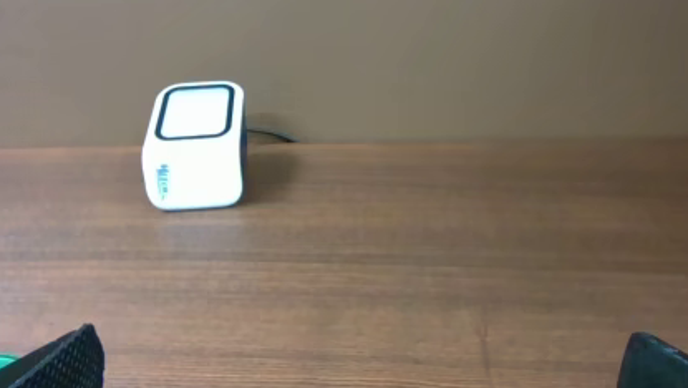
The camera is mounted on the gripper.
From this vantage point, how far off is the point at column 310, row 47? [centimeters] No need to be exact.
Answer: 59 cm
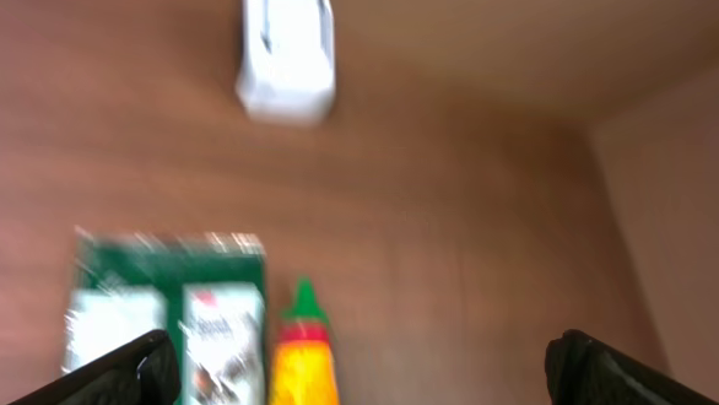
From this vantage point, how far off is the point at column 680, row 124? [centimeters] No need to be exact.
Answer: 71 cm
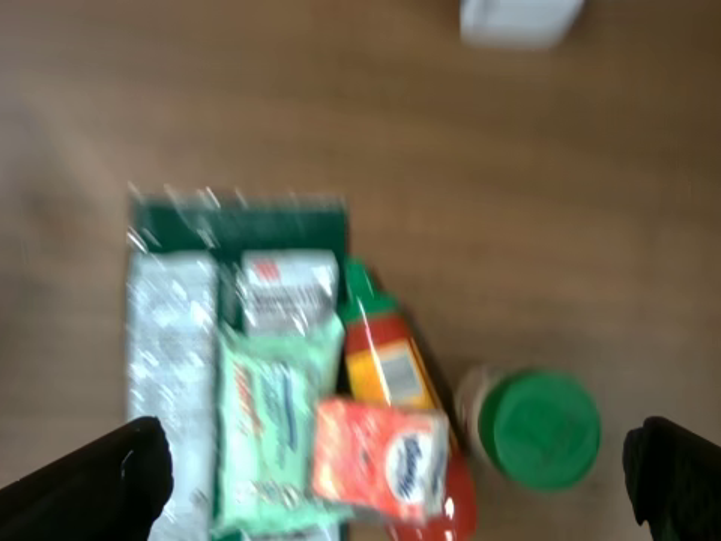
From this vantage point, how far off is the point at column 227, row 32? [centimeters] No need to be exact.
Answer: 37 cm
